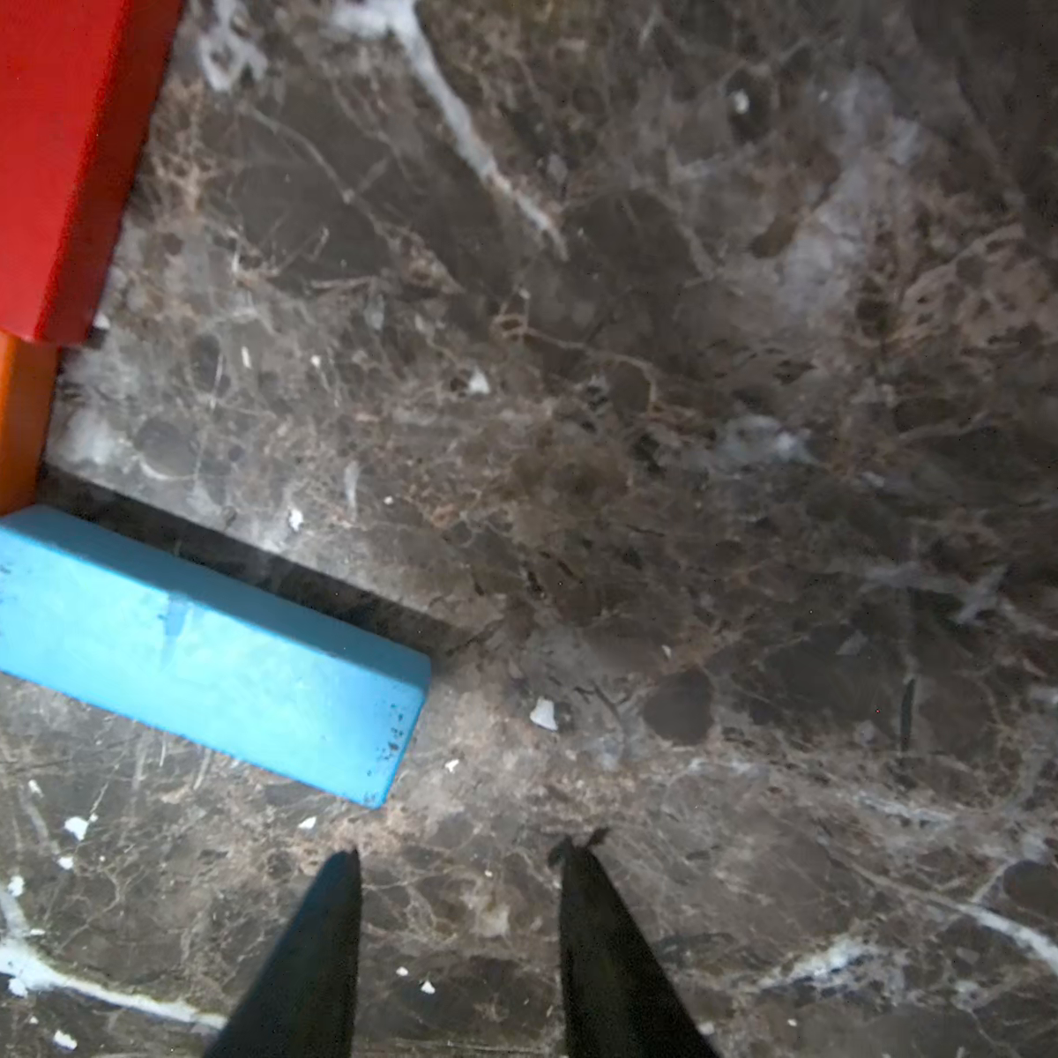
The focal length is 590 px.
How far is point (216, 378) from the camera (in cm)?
11.6
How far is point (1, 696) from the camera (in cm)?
13.5
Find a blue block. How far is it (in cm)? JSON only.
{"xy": [115, 622], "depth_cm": 11.4}
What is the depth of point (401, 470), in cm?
11.9
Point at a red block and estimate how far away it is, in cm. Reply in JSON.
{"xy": [32, 78], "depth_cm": 9.1}
